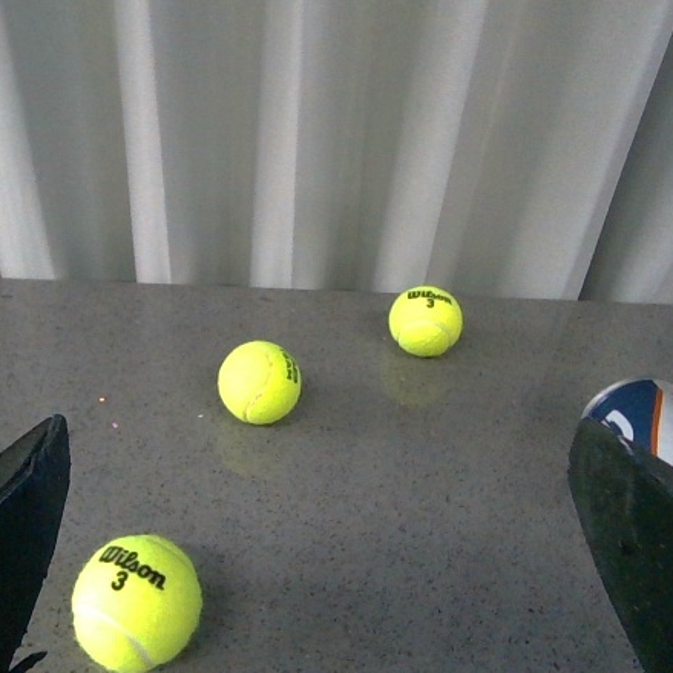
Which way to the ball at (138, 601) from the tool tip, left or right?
left
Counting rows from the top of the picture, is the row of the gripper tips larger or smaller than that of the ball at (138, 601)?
smaller
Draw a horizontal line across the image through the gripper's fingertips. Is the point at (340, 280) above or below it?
above
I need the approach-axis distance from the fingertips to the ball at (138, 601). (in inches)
4.5
